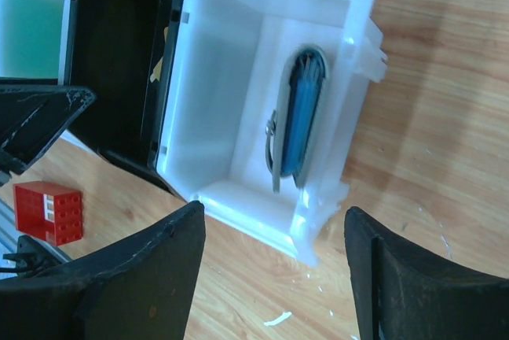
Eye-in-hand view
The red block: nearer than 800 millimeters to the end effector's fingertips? yes
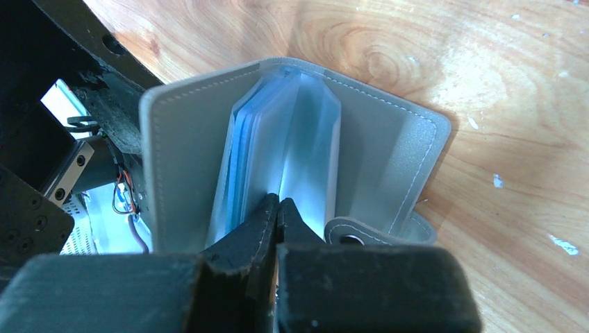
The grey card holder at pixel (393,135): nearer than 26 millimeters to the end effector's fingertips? no
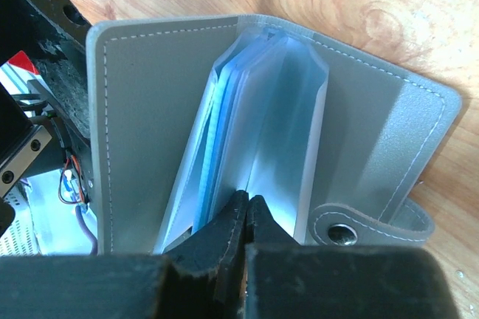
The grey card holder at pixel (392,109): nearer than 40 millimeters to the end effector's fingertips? no
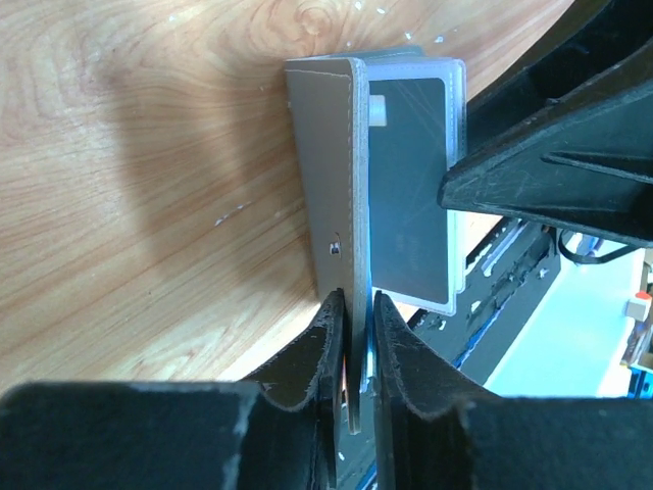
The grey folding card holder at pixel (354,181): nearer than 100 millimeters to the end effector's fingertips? yes
